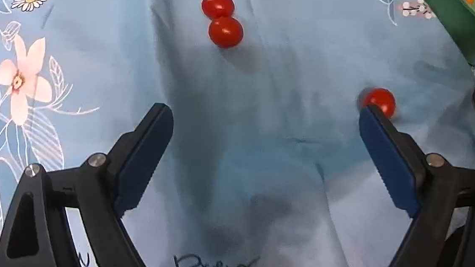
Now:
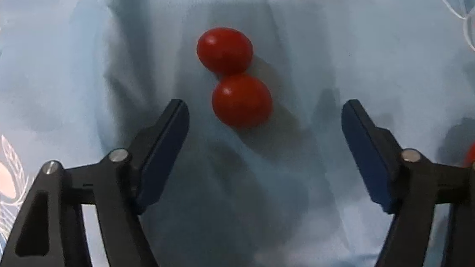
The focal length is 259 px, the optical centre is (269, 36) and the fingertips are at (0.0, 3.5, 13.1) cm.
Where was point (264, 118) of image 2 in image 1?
[238, 41]
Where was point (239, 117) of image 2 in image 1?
[223, 39]
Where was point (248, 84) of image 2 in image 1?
[230, 22]
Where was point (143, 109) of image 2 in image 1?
[168, 34]
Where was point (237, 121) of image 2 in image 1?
[222, 39]
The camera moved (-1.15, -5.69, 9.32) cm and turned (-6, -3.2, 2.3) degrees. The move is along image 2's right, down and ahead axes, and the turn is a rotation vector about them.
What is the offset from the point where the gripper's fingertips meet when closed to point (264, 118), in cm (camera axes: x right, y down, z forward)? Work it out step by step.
Match in image 1: (238, 41)
Lens distortion: small
With the camera's turn undone = (238, 41) rotated by (6, 3.2, -2.3) degrees = (252, 15)
Shift in y = 15 - 118 = -103 px
Pixels from centre = 15 - 36 = -21 px
Depth = (focal length · move down - pixels from centre · move ahead) / shift = (259 · (-5.69) - (-21) · 9.32) / (-103) = (-1473.71 - (-195.72)) / (-103) = -1277.99 / (-103) = 12.4 cm
Right of the camera ≈ -0.2 cm
Down from the camera ≈ 4.1 cm
From the fingertips = (right, down, depth) - fingertips = (-0.2, 4.1, 12.4) - (0.0, 3.5, 13.1) = (-0.2, 0.6, -0.7) cm
Between the fingers? yes
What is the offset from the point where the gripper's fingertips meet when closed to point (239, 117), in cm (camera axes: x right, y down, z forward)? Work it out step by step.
Match in image 1: (223, 39)
Lens distortion: small
With the camera's turn undone = (223, 39) rotated by (6, 3.2, -2.3) degrees = (237, 13)
Shift in y = 13 - 117 = -104 px
Pixels from centre = 13 - 36 = -23 px
Depth = (focal length · move down - pixels from centre · move ahead) / shift = (259 · (-5.69) - (-23) · 9.32) / (-104) = (-1473.71 - (-214.36)) / (-104) = -1259.35 / (-104) = 12.1 cm
Right of the camera ≈ -1.5 cm
Down from the camera ≈ 3.9 cm
From the fingertips = (right, down, depth) - fingertips = (-1.5, 3.9, 12.1) - (0.0, 3.5, 13.1) = (-1.5, 0.4, -1.0) cm
Between the fingers? yes
